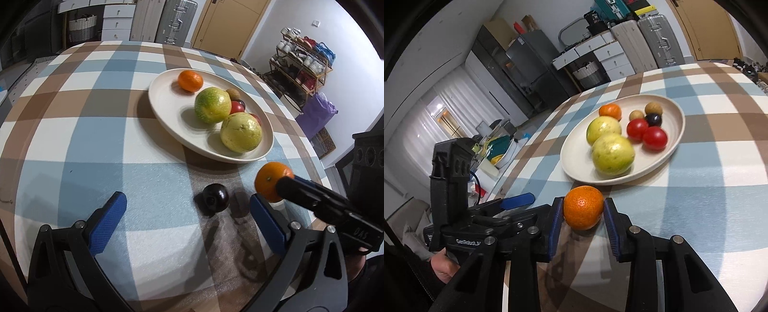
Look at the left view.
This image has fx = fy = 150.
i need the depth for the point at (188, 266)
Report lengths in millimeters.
From the lens, the point at (188, 266) is about 112 millimeters away.

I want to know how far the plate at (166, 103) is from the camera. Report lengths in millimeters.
The estimated depth of the plate at (166, 103) from the camera is 231 millimeters.

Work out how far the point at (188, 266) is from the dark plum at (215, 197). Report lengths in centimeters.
The straight-line distance between the point at (188, 266) and the dark plum at (215, 197) is 7.9 centimeters.

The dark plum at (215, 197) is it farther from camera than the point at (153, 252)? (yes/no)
Yes

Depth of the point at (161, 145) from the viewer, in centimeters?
The point at (161, 145) lies at roughly 18.8 centimeters from the camera.

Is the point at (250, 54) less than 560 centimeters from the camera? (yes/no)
Yes

